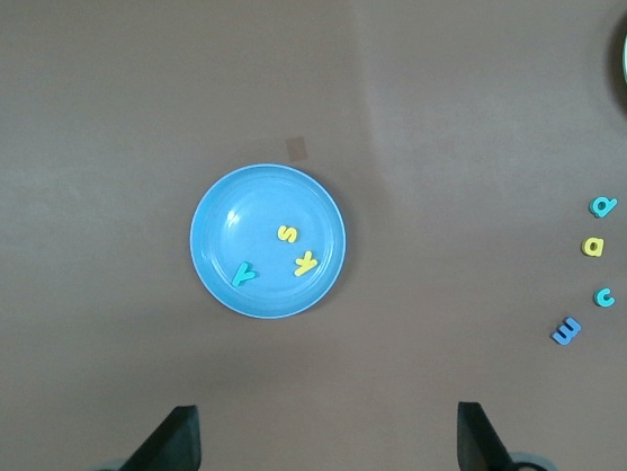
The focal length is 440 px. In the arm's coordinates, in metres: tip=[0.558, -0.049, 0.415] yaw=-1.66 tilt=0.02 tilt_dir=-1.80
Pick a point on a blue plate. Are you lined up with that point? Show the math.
Blue plate: pixel (268, 224)
Spot straight below the gripper: (346, 265)
Offset right in the image ≈ -0.100 m
Offset up in the image ≈ 0.056 m
Image right, in the arm's axes = (cos(yaw), sin(yaw)) = (cos(-1.66), sin(-1.66)) = (-0.089, -0.996)
Image up, in the arm's axes = (-sin(yaw), cos(yaw)) = (0.996, -0.089)
Move = offset right × image right + offset up × image up = -0.100 × (-0.089, -0.996) + 0.056 × (0.996, -0.089) = (0.065, 0.095) m
New position = tip + move = (0.558, -0.049) + (0.065, 0.095) = (0.623, 0.046) m
Distance to move = √(0.065² + 0.095²) = 0.115 m
Lined up (within 0.02 m)? 0.115 ≥ 0.02, so no
